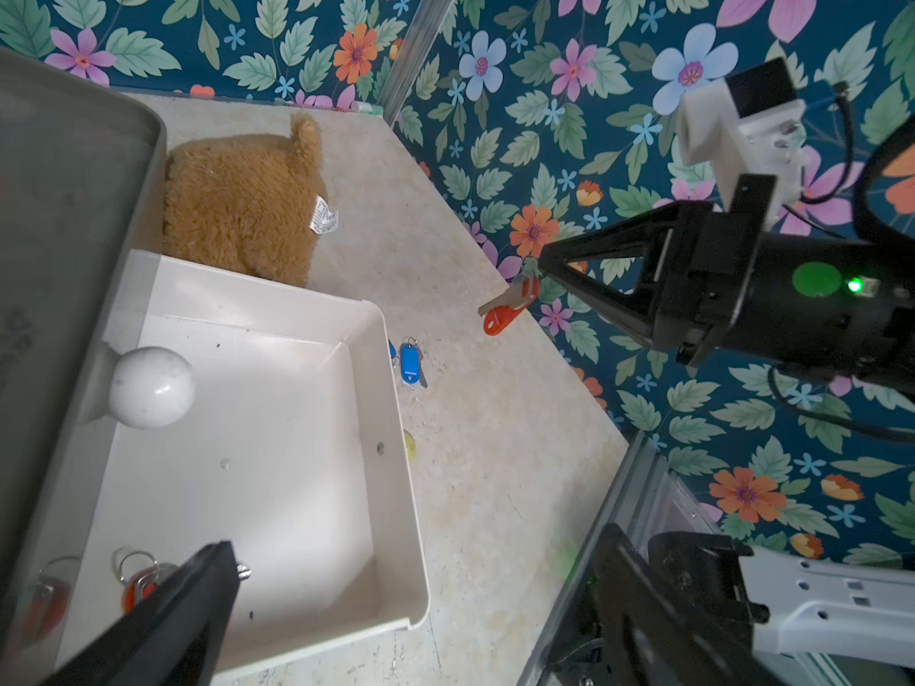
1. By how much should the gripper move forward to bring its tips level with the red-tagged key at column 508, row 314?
around 16.4 centimetres
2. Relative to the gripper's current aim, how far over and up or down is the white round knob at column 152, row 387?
9.5 centimetres to the left / 1.5 centimetres up
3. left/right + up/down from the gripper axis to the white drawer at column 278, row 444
9.7 centimetres to the left / 8.5 centimetres down
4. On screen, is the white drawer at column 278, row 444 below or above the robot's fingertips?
above
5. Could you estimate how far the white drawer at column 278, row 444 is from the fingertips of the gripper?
around 19.1 centimetres
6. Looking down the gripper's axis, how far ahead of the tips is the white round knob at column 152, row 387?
around 5.3 centimetres
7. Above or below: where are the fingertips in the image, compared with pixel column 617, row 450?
below
